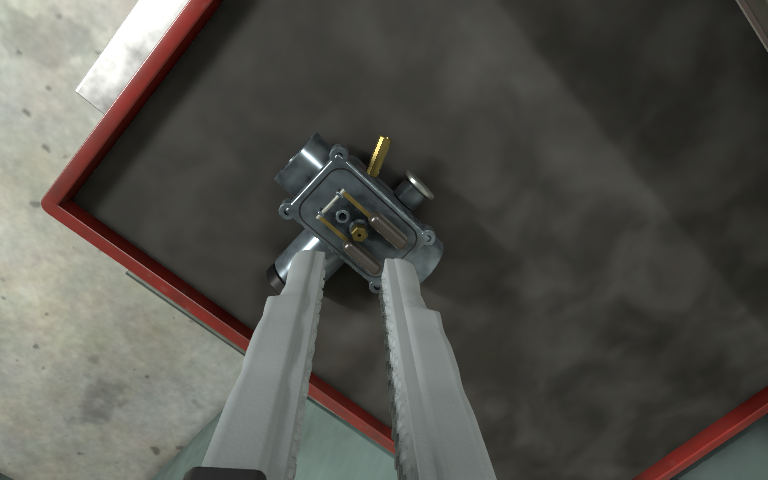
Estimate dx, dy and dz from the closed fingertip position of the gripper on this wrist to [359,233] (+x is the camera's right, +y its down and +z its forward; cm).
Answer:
(0.0, -1.6, 4.4)

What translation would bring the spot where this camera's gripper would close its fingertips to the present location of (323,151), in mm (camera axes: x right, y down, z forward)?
(-19, -58, 55)

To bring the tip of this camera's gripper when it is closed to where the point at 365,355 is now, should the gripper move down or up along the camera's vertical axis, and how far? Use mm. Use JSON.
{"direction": "down", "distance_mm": 66}

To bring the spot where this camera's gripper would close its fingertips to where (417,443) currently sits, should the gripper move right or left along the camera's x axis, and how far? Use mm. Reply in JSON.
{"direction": "right", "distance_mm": 18}

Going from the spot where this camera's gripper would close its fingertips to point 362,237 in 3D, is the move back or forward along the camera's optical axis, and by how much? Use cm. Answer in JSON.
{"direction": "forward", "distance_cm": 4.5}

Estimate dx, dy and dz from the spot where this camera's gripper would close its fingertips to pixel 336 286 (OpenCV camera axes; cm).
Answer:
(-1.9, 1.6, 11.4)

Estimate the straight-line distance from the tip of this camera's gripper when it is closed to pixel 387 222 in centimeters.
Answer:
5.5

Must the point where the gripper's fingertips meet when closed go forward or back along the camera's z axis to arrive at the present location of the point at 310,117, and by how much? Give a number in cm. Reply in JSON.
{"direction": "forward", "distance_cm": 7.6}

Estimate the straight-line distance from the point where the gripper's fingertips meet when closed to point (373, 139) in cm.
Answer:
10.8

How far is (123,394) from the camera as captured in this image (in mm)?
1445

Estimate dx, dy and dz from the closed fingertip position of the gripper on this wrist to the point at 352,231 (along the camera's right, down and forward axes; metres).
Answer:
(-0.003, -0.017, 0.045)

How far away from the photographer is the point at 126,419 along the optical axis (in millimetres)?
1481

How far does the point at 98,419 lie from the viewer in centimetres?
147.5

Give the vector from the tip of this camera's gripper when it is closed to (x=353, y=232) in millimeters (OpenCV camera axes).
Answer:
(-3, -17, 44)

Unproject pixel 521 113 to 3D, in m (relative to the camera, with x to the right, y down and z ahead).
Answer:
(0.077, -0.071, 0.249)

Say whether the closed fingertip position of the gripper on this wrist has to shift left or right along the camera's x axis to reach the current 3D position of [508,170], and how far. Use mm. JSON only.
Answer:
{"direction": "right", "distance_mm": 85}

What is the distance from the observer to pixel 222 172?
25.1 cm
